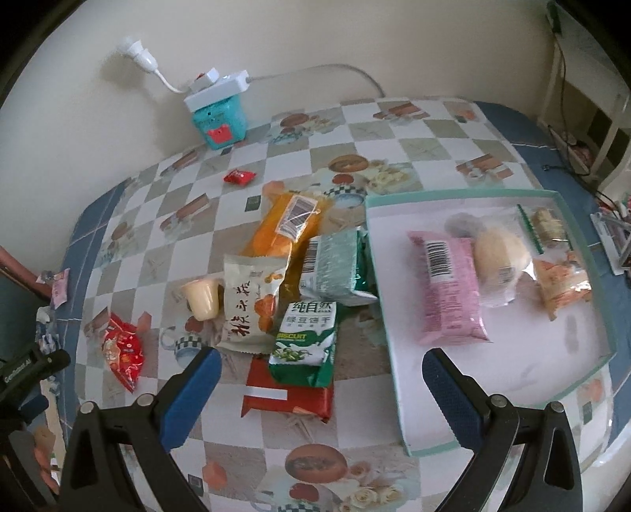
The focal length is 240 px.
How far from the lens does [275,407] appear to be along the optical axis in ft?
0.534

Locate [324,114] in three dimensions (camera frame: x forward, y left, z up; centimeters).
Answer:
(36.4, -0.9, 29.2)

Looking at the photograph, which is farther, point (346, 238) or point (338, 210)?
point (338, 210)

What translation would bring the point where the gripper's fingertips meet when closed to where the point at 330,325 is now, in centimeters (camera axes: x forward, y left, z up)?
(4.6, -0.7, 0.1)

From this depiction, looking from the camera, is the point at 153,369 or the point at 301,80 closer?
the point at 153,369

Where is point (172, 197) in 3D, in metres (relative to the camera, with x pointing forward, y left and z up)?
(0.342, 0.252, 0.136)

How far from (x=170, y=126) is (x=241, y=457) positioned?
0.572m

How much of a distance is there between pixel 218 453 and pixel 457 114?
61.3 cm

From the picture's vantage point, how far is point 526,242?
205 millimetres

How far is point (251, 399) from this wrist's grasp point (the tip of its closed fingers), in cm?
8.9

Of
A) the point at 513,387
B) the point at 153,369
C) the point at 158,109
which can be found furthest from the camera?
the point at 158,109

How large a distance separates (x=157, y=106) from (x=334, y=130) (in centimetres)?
36.6

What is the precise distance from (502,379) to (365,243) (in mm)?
180

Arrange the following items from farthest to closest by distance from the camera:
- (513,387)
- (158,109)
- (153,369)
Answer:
(158,109) → (153,369) → (513,387)

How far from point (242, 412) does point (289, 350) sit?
80mm

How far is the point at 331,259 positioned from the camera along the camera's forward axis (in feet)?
0.663

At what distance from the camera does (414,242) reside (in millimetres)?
208

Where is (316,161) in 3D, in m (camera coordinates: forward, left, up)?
(0.307, 0.005, 0.159)

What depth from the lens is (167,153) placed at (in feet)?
1.366

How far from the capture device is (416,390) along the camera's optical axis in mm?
173

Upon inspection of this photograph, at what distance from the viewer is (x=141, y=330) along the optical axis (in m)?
0.244

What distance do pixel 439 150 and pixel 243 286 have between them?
1.041 ft

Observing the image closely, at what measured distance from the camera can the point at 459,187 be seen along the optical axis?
0.252 meters

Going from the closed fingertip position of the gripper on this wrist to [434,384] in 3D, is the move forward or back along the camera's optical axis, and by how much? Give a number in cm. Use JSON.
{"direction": "back", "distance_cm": 4.1}

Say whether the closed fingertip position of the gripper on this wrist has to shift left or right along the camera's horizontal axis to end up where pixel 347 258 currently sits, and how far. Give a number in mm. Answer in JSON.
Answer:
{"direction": "right", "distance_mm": 21}

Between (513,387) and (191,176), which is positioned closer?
(513,387)

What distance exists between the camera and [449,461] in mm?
139
